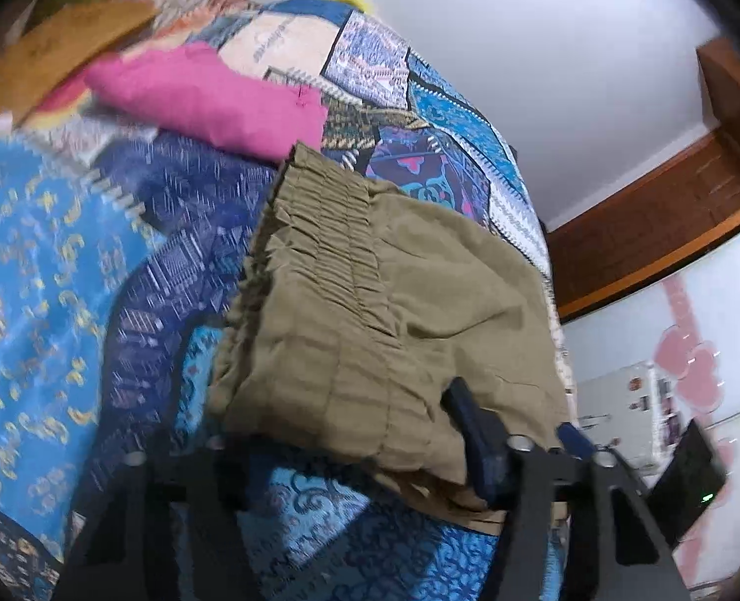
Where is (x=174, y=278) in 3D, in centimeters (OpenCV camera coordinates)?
(-10.0, -1.2, 13.3)

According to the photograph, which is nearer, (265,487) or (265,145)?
(265,487)

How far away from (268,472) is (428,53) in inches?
64.94

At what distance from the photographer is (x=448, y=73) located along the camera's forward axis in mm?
1191

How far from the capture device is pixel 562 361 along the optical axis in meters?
0.414

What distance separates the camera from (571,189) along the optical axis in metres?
1.802

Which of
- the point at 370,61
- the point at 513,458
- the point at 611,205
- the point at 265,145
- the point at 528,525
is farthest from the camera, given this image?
the point at 611,205

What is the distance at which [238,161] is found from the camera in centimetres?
21.3

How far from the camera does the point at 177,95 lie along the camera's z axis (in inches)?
6.86

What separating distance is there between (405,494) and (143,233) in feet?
0.637

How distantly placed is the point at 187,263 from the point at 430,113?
1.633 feet

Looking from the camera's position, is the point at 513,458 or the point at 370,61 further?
the point at 370,61

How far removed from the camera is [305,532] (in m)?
0.088

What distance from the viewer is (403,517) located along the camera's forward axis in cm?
10.4

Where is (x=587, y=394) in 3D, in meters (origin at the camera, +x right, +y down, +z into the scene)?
(0.782, 0.332, 0.849)

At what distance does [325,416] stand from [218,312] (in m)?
0.079

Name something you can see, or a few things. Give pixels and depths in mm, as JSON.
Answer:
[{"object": "folded pink garment", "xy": [210, 101], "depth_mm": 192}]

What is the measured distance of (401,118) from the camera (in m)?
0.353
